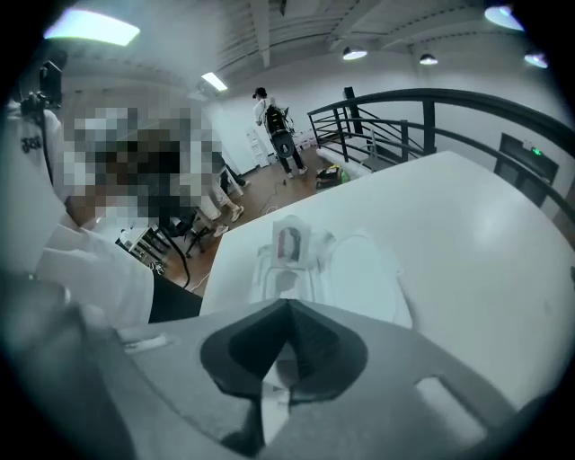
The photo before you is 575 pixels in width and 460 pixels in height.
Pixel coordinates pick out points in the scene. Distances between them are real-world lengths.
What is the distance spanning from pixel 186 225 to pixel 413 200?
250.6 centimetres

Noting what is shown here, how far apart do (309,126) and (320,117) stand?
1.434 ft

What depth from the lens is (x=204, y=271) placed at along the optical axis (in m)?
1.725

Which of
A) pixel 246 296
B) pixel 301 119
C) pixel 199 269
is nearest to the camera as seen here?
pixel 246 296

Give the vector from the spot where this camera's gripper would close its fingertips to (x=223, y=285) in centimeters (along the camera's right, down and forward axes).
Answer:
(-12.9, 5.7, 15.0)

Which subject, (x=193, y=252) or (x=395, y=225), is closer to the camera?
(x=395, y=225)

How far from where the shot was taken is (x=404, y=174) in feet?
0.863

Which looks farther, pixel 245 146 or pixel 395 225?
pixel 245 146

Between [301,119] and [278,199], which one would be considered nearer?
[278,199]

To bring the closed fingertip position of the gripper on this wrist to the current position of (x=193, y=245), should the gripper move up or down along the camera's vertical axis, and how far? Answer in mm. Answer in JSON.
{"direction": "down", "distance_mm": 206}

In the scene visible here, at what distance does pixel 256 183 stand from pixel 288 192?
4.545 ft

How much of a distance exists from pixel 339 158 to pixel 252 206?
5.931ft

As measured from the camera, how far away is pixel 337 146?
271.3 centimetres

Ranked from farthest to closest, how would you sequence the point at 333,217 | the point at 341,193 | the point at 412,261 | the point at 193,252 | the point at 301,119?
the point at 301,119, the point at 193,252, the point at 341,193, the point at 333,217, the point at 412,261

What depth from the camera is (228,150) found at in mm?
3752

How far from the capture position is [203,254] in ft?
6.567

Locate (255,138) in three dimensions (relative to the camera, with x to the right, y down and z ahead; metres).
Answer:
(-1.015, -2.872, 3.624)

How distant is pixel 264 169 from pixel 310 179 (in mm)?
2175

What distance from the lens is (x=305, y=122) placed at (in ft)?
11.655

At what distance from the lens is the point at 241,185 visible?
340.8 centimetres

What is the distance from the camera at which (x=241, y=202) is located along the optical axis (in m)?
2.774

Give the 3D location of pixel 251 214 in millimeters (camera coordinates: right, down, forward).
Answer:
(-642, -309, 2262)

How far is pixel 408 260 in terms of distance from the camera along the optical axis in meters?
0.148

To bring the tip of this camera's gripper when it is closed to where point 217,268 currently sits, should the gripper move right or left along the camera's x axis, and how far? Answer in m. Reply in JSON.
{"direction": "left", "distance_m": 0.164}

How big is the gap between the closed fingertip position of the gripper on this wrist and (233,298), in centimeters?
16.6

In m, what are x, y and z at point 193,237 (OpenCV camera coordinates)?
(-1.838, 0.102, 2.315)

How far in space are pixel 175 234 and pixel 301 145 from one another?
4.124 m
